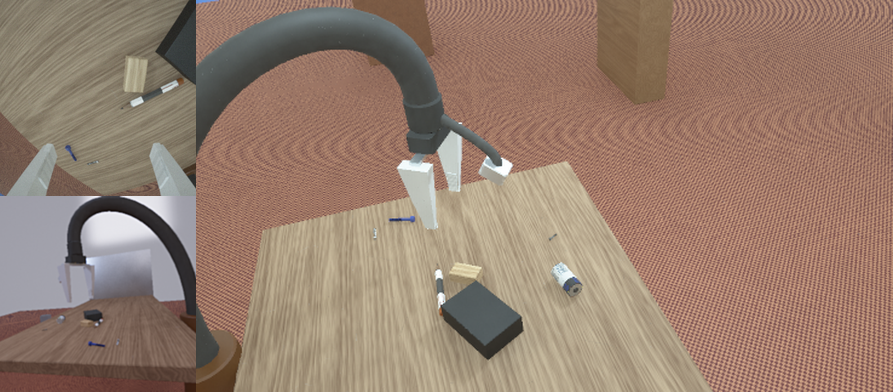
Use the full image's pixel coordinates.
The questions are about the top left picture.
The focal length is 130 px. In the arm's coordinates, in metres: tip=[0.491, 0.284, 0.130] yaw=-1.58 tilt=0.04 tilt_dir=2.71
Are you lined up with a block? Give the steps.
Block: at (135, 73)
Spot straight below the gripper: (104, 95)
Offset right in the image ~ 0.040 m
Offset up in the image ~ 0.039 m
Image right, in the arm's axes = (cos(yaw), sin(yaw)) = (cos(-1.58), sin(-1.58)) = (-0.009, -1.000)
Image up, in the arm's axes = (-sin(yaw), cos(yaw)) = (1.000, -0.009)
Move = offset right * image right + offset up * image up = 0.040 * (-0.009, -1.000) + 0.039 * (1.000, -0.009) = (0.039, -0.040) m
New position = tip + move = (0.491, 0.284) + (0.039, -0.040) = (0.530, 0.244) m
Length of the move = sqrt(0.039**2 + (-0.040)**2) = 0.056 m
Lined up (within 0.02 m)? 0.056 >= 0.02, so no
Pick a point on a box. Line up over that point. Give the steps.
Box: at (193, 40)
Spot straight below the gripper: (104, 95)
Offset right in the image ~ 0.109 m
Offset up in the image ~ 0.092 m
Image right, in the arm's axes = (cos(yaw), sin(yaw)) = (cos(-1.58), sin(-1.58)) = (-0.009, -1.000)
Image up, in the arm's axes = (-sin(yaw), cos(yaw)) = (1.000, -0.009)
Move = offset right * image right + offset up * image up = 0.109 * (-0.009, -1.000) + 0.092 * (1.000, -0.009) = (0.091, -0.110) m
New position = tip + move = (0.491, 0.284) + (0.091, -0.110) = (0.582, 0.174) m
Length of the move = sqrt(0.091**2 + (-0.110)**2) = 0.143 m
Lined up already (within 0.02 m)? 0.143 >= 0.02, so no
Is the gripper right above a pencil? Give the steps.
Pencil: at (154, 93)
Spot straight below the gripper: (104, 95)
Offset right in the image ~ 0.074 m
Offset up in the image ~ 0.009 m
Image right, in the arm's axes = (cos(yaw), sin(yaw)) = (cos(-1.58), sin(-1.58)) = (-0.009, -1.000)
Image up, in the arm's axes = (-sin(yaw), cos(yaw)) = (1.000, -0.009)
Move = offset right * image right + offset up * image up = 0.074 * (-0.009, -1.000) + 0.009 * (1.000, -0.009) = (0.008, -0.074) m
New position = tip + move = (0.491, 0.284) + (0.008, -0.074) = (0.499, 0.210) m
Length of the move = sqrt(0.008**2 + (-0.074)**2) = 0.074 m
Lined up (within 0.02 m)? 0.074 >= 0.02, so no
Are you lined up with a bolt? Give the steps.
Bolt: at (68, 148)
Spot straight below the gripper: (104, 95)
Offset right in the image ~ -0.069 m
Offset up in the image ~ -0.108 m
Image right, in the arm's axes = (cos(yaw), sin(yaw)) = (cos(-1.58), sin(-1.58)) = (-0.009, -1.000)
Image up, in the arm's axes = (-sin(yaw), cos(yaw)) = (1.000, -0.009)
Move = offset right * image right + offset up * image up = -0.069 * (-0.009, -1.000) + (-0.108) * (1.000, -0.009) = (-0.107, 0.070) m
New position = tip + move = (0.491, 0.284) + (-0.107, 0.070) = (0.384, 0.354) m
Length of the move = sqrt((-0.107)**2 + 0.070**2) = 0.128 m
Lined up (within 0.02 m)? 0.128 >= 0.02, so no
